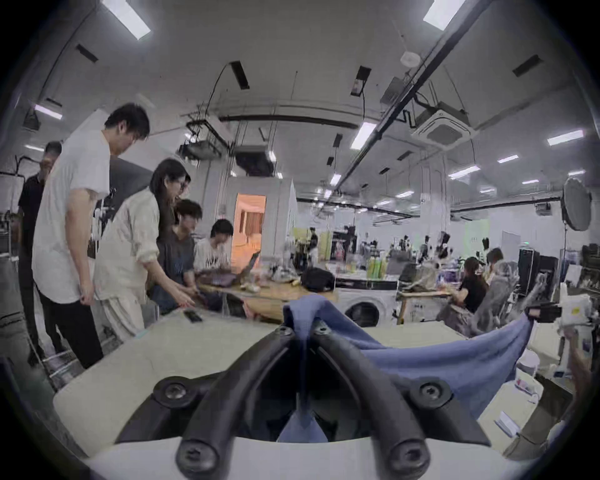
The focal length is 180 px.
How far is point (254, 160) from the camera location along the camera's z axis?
493.4 cm

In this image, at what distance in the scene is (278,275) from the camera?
1.419m

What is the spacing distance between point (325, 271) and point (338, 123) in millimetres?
3558

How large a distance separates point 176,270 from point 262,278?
0.728 m

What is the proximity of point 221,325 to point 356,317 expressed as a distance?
1.086 meters

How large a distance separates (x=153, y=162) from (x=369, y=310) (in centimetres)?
536.1

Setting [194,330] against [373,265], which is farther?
[373,265]

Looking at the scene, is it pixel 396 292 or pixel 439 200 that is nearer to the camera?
pixel 396 292

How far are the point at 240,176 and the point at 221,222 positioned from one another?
5074 millimetres

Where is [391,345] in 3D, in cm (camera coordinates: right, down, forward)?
(52.9, 61.2, 83.2)

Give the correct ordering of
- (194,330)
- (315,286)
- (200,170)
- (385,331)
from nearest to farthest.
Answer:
(194,330) → (385,331) → (315,286) → (200,170)

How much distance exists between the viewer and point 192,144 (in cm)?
418.4

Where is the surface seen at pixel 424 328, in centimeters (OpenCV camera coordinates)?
(91.5, 65.0, 99.6)

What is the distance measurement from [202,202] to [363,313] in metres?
5.843

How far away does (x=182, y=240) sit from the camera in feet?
4.198

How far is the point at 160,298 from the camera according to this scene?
1036 millimetres

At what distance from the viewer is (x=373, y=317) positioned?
141.3cm

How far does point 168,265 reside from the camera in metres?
1.125

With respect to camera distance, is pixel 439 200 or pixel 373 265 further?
pixel 439 200

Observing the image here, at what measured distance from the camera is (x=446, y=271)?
1.684 m

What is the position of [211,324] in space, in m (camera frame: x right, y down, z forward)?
(-0.516, 0.488, 0.874)

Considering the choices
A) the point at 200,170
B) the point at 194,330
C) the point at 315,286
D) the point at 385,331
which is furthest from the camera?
the point at 200,170

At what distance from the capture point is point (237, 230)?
246.48 inches
